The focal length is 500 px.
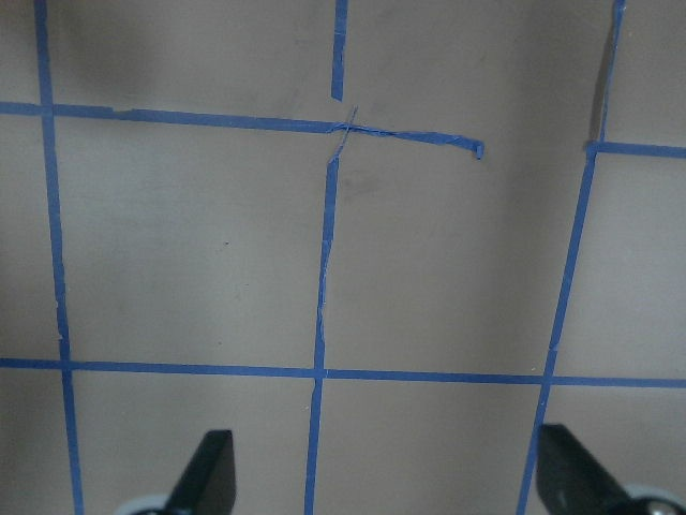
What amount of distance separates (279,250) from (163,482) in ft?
0.930

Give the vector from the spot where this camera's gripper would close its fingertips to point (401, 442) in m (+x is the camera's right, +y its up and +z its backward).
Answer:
(0.049, -0.138, -0.370)

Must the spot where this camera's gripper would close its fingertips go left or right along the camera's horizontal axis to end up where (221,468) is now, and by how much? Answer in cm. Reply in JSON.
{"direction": "left", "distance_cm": 4.5}

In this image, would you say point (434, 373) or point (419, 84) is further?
point (434, 373)

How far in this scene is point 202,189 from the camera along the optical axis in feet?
1.464

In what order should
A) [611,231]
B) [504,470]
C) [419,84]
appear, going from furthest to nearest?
[504,470]
[611,231]
[419,84]

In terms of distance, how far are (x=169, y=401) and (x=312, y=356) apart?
0.495ft

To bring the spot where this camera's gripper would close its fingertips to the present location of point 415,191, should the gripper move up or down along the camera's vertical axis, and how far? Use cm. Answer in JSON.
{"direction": "up", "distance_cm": 12.0}

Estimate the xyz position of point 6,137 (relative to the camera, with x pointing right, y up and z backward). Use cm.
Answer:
(-28.9, 10.4, -42.4)

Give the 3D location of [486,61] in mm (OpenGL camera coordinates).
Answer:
(123, 171, -432)

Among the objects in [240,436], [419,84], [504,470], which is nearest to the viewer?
[419,84]

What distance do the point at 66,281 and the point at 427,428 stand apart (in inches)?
15.19

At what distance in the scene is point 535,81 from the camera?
439 mm

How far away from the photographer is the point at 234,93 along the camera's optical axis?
1.398ft

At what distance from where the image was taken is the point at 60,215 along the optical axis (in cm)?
44.4

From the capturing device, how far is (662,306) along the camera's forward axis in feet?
1.664

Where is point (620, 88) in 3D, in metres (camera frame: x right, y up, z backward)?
(0.247, 0.153, -0.445)

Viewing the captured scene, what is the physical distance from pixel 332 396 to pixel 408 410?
8.2 centimetres

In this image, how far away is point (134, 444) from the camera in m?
0.511

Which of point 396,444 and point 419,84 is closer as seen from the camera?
point 419,84

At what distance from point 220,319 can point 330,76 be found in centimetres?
24.6

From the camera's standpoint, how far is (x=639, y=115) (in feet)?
1.485

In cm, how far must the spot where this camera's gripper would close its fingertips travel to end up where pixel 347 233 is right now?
31.6

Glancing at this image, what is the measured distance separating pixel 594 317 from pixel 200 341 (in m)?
0.395

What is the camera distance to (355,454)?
0.531 meters

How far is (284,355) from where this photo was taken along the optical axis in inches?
19.49

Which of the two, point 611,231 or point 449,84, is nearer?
point 449,84
